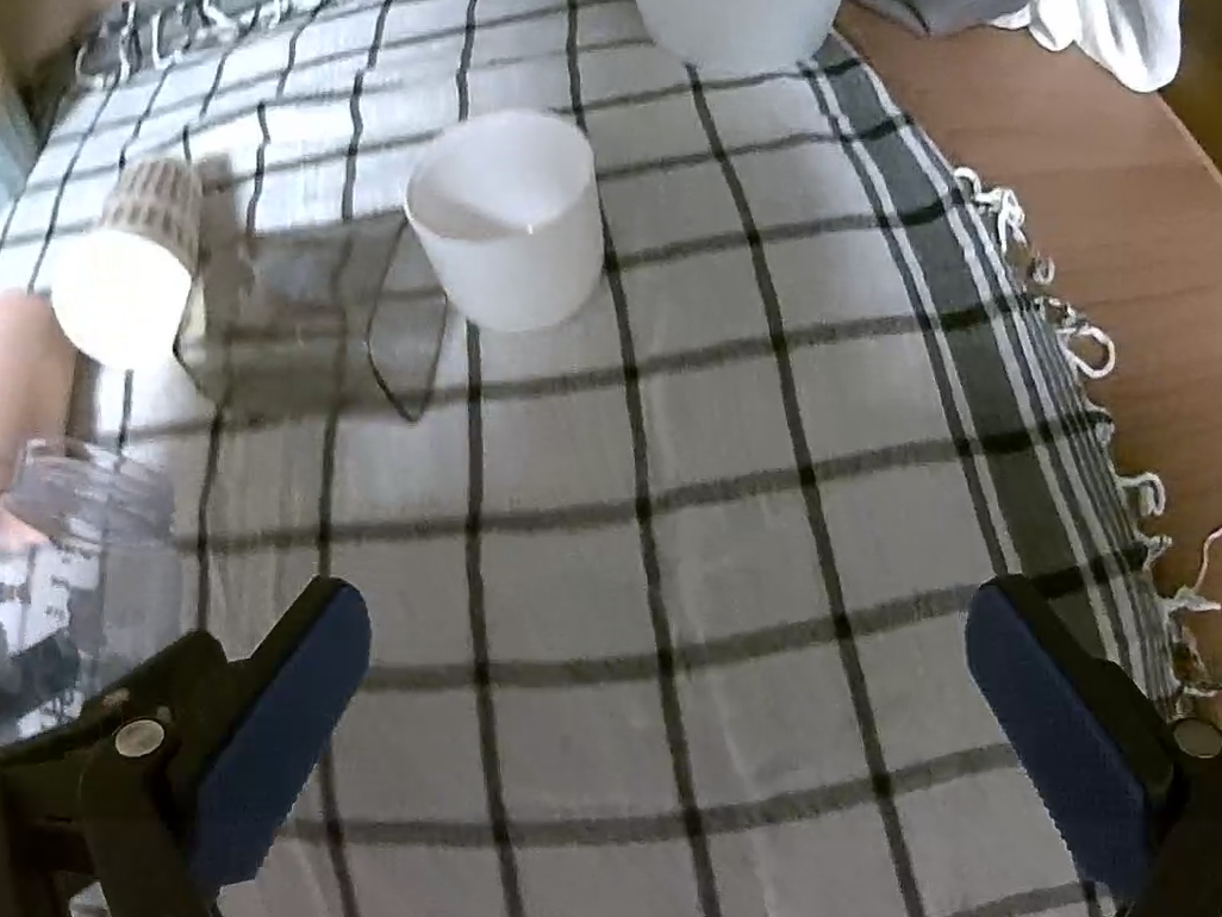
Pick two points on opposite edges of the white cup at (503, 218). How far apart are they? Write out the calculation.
Real size ≈ 8.4 cm
Edge pixels: (492, 113), (515, 330)
Size in the image = sqrt((515 - 492)^2 + (330 - 113)^2) = 218 px
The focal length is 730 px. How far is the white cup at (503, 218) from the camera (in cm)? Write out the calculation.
Distance = focal length * real size / size in the image = 730 * 8.4 / 218 = 28.1 cm
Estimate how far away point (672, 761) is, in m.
0.203
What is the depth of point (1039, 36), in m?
0.393
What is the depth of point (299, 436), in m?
0.267
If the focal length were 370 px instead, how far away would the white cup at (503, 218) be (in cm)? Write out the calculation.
Distance = focal length * real size / size in the image = 370 * 8.4 / 218 = 14.3 cm
